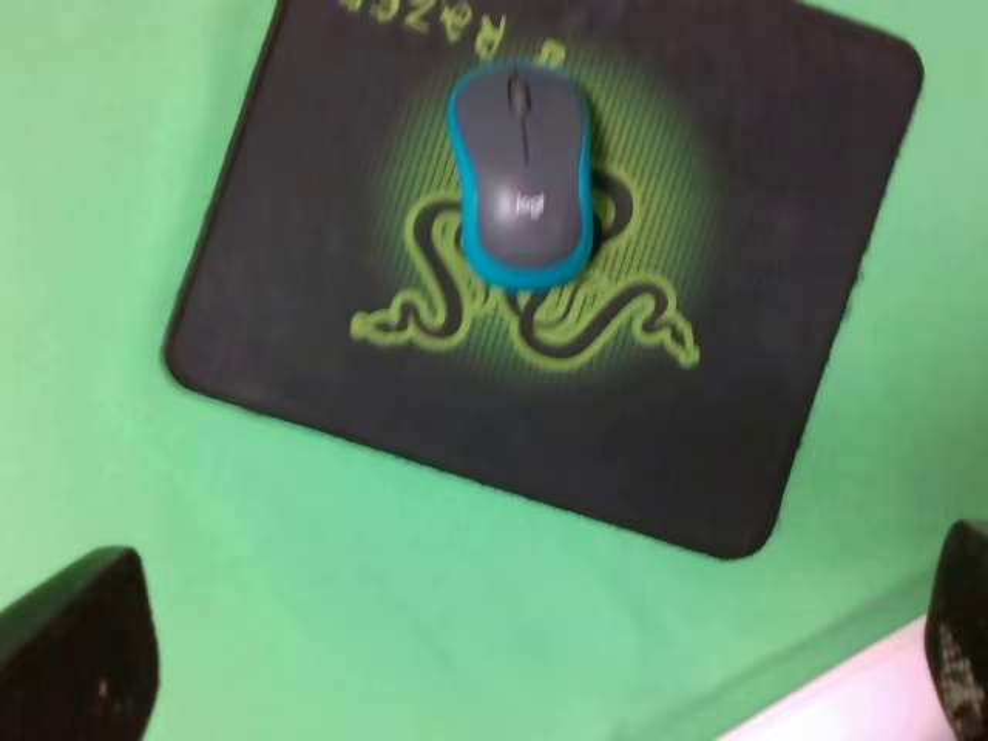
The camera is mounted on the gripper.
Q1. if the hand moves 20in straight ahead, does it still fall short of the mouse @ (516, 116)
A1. nope

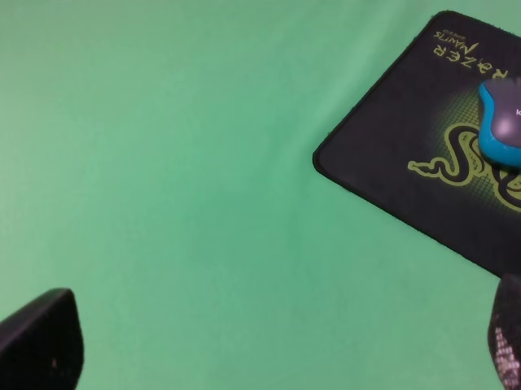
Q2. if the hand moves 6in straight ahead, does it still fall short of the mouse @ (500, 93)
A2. yep

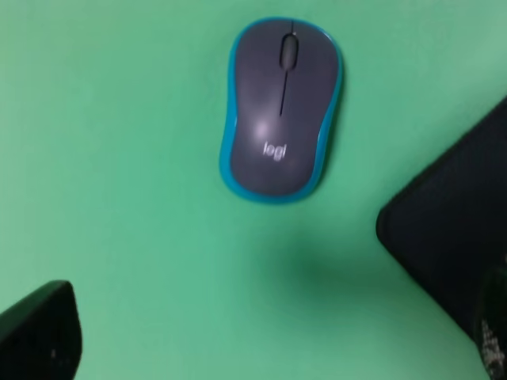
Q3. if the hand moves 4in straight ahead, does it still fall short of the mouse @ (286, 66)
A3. yep

